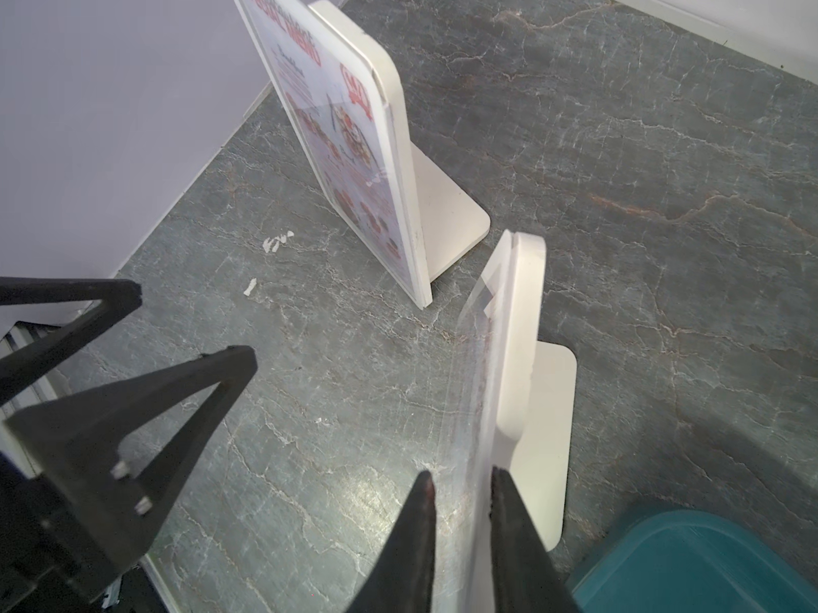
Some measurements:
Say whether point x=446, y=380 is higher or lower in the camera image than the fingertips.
higher
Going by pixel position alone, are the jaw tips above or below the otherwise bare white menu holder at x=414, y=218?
below
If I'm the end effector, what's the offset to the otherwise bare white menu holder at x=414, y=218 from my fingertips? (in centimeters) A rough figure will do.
3 centimeters to the left, 4 centimeters up, 14 centimeters forward
